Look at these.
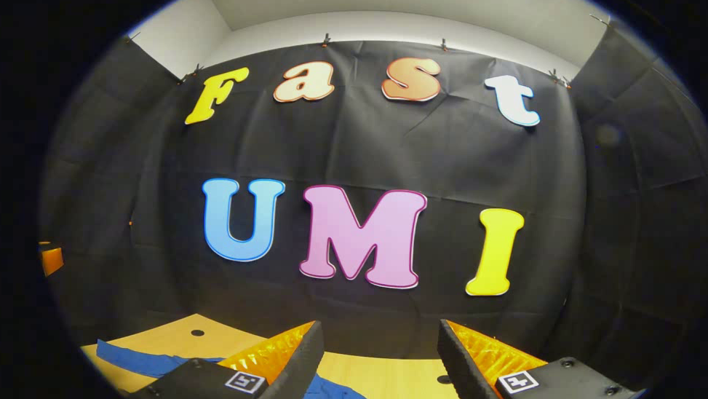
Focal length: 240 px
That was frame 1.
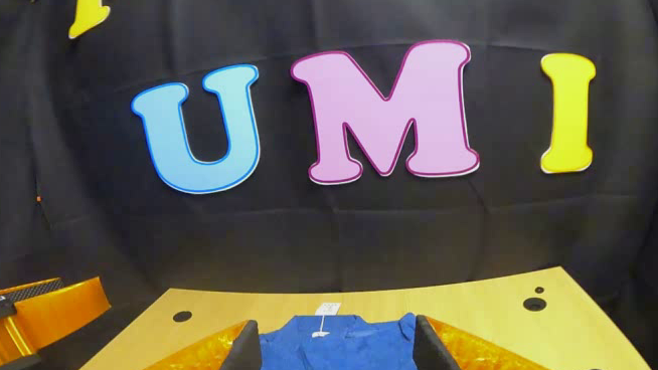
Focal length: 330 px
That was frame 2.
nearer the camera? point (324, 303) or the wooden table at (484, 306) The wooden table at (484, 306).
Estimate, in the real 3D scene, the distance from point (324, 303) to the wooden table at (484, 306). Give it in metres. Approximately 0.382 metres.
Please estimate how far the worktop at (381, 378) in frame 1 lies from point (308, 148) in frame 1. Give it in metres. Approximately 0.818 metres.
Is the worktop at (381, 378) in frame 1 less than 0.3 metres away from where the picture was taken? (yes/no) No.
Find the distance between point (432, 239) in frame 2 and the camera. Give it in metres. Approximately 0.700 metres.
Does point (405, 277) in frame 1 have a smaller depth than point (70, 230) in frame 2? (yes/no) Yes.
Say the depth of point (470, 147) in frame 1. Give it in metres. Approximately 0.634 metres.
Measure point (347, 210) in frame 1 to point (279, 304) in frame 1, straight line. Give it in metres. Approximately 0.419 metres.
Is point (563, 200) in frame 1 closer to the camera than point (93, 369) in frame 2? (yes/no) No.
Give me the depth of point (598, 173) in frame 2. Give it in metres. Approximately 0.577 metres.
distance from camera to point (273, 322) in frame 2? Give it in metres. Approximately 0.673 metres.
